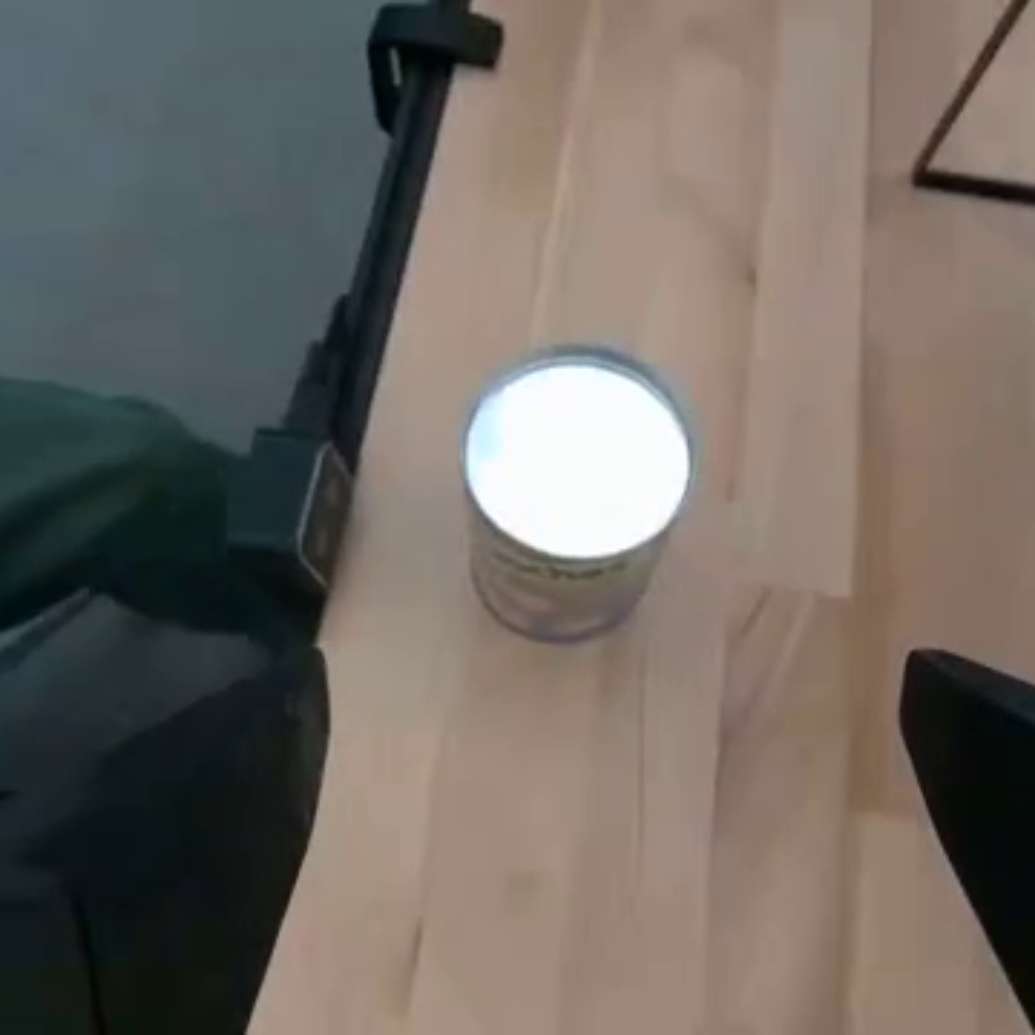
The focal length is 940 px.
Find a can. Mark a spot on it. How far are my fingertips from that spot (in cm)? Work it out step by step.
Where the fingertips would meet: at (632, 683), depth: about 10.9 cm
Can: at (579, 449), depth: about 26.7 cm
Ahead = object depth - fingertip depth = 26.7 - 10.9 = 15.8 cm
Right of the fingertips: about 0.0 cm
Down from the fingertips: about -4.0 cm
Distance = sqrt(ahead^2 + right^2 + down^2) = sqrt(15.8^2 + 0.0^2 + (-4.0)^2) = 16.3 cm
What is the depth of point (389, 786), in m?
0.322
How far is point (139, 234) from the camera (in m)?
1.360
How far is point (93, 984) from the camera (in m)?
0.060
